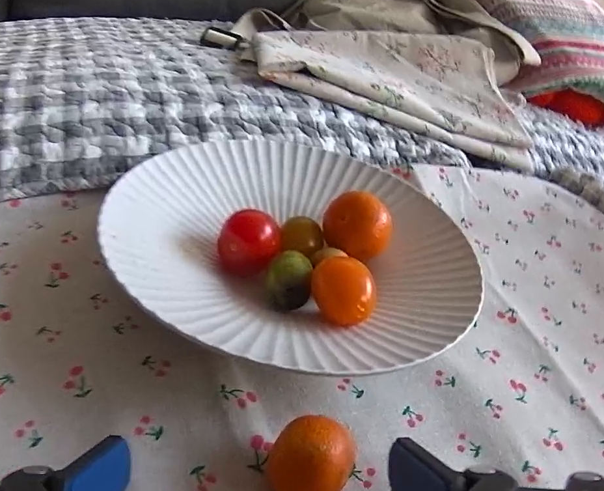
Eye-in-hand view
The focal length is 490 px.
> Is the spot at (504, 295) nearer to the point the photo was taken from than the spot at (223, 17)?
Yes.
> Is the spot at (13, 13) nearer to the point the photo was taken from than the spot at (53, 378)?
No.
> Is the spot at (521, 30) nearer to the point the photo was taken from than the spot at (379, 349)?
No.
> Looking at this photo, what's the depth of the spot at (453, 400)?
23.7 centimeters.
> dist the spot at (53, 378) to the spot at (223, 17)?
71.6 centimeters.
> how far is it the spot at (504, 295) to the spot at (379, 349)
15.7 centimeters.
> How far are the spot at (521, 30) and the spot at (13, 13) from each other?
80.4 centimeters.
